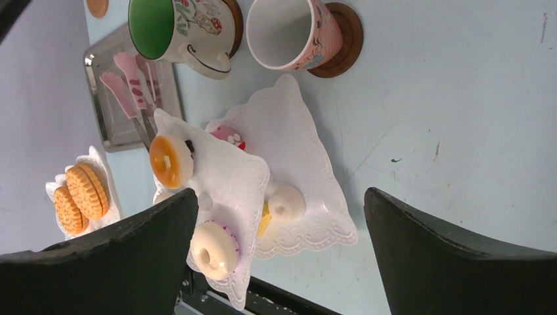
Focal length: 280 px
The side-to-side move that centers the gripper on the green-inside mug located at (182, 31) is 0.122 m left.
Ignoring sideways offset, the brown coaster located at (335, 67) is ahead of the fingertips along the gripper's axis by 0.234 m.
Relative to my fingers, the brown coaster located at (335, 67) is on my right.
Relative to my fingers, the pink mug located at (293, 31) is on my right.
